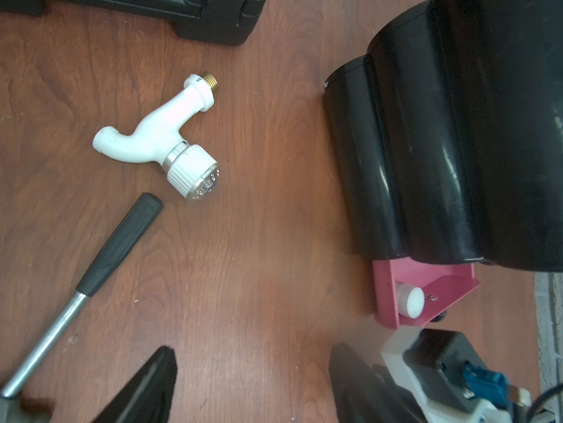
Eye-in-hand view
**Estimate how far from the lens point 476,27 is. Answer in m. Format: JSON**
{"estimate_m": 0.169}

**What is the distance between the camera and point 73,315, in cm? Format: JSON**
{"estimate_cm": 14.3}

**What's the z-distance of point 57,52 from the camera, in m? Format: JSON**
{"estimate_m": 0.159}

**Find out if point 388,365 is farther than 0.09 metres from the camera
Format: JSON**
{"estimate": true}

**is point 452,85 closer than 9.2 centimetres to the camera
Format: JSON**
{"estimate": false}

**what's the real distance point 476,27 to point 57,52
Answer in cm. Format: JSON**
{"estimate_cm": 28.9}

